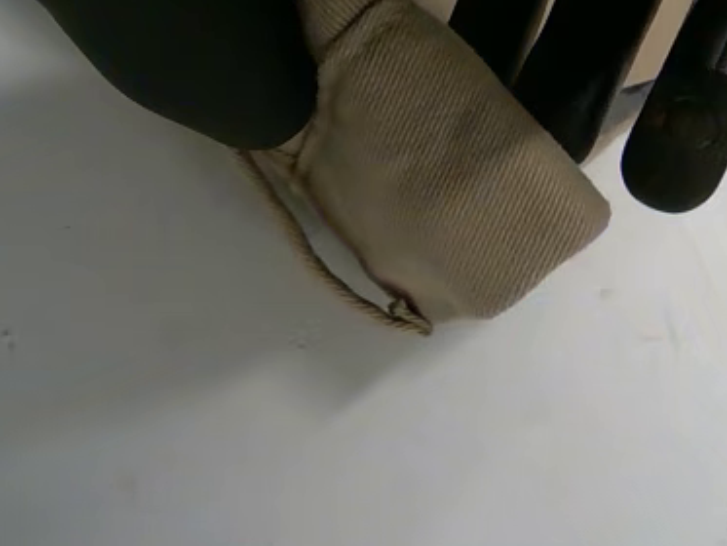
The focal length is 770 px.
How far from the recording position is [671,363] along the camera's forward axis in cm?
21.4

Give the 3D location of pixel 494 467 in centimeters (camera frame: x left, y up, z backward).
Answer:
(-2.9, -4.2, -17.3)

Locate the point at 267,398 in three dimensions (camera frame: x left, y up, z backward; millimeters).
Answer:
(18, -23, -152)

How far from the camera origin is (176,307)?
0.487ft

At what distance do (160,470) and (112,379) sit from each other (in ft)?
0.058

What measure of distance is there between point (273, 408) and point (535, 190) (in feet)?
0.235

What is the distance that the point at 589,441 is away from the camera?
18.9 cm

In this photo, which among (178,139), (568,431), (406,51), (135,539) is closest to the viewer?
(406,51)

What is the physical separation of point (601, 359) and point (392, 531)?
76 mm

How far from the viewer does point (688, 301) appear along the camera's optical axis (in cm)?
22.7

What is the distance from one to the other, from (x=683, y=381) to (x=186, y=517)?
0.142 metres

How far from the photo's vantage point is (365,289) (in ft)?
0.555

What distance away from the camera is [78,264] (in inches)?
5.60

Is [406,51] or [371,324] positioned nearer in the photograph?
[406,51]

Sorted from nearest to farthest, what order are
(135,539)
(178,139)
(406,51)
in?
(406,51)
(135,539)
(178,139)

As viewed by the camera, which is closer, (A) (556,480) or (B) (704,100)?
(B) (704,100)

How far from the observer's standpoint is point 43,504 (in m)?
0.129

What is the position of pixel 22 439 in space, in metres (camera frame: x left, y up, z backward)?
(0.053, -0.026, -0.130)

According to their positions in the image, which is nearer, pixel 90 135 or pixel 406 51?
pixel 406 51

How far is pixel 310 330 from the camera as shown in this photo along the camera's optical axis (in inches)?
6.34

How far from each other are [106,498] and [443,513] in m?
0.066

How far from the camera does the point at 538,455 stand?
0.180 m

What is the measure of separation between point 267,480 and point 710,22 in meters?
0.109
